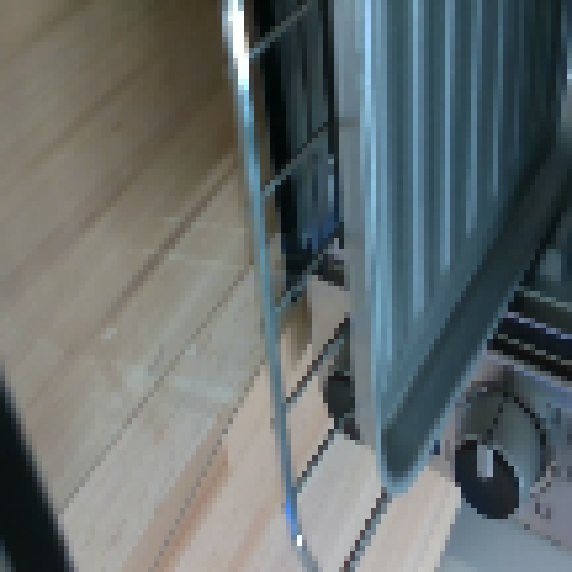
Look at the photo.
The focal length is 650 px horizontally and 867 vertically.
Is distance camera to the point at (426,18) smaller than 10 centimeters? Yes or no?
no

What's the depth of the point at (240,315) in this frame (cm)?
31.8 centimeters

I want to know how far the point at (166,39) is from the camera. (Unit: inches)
9.7 inches

